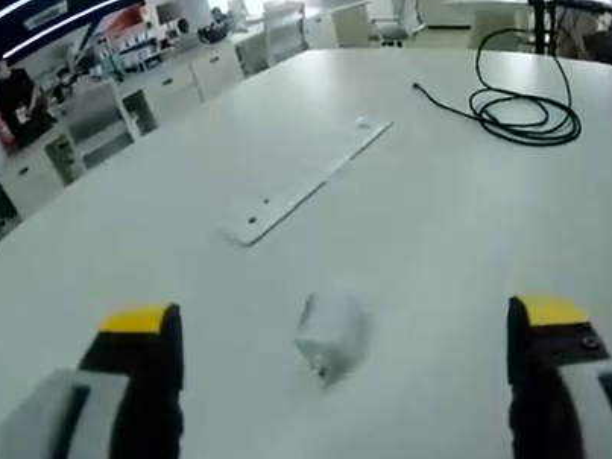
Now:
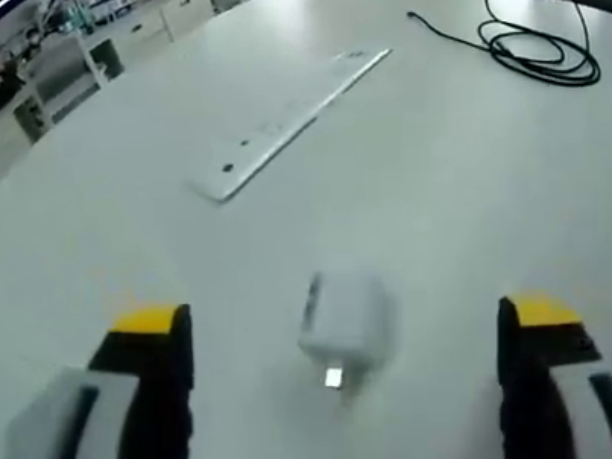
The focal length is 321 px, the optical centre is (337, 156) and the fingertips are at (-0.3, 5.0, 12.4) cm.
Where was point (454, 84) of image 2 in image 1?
[447, 151]
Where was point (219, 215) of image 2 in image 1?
[242, 257]
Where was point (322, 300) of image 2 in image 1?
[313, 309]
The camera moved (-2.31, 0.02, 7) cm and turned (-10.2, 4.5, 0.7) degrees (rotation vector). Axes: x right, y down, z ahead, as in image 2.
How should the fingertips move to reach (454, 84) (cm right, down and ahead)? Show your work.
Match in image 1: (447, 151)
Lens distortion: too large to triangulate
Estimated depth: about 32.1 cm
Right of the camera: about 12.6 cm
Down from the camera: about -7.7 cm
From the fingertips = (right, down, depth) - fingertips = (12.6, -7.7, 32.1) - (-0.3, 5.0, 12.4) = (12.9, -12.7, 19.7) cm
If I closed now, would that point be between the fingertips? no
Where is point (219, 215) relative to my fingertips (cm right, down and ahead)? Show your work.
Match in image 1: (242, 257)
Lens distortion: too large to triangulate
Estimated depth: about 23.9 cm
Right of the camera: about -9.3 cm
Down from the camera: about 4.7 cm
From the fingertips = (right, down, depth) - fingertips = (-9.3, 4.7, 23.9) - (-0.3, 5.0, 12.4) = (-9.0, -0.3, 11.5) cm
If I closed now, would that point be between the fingertips? no
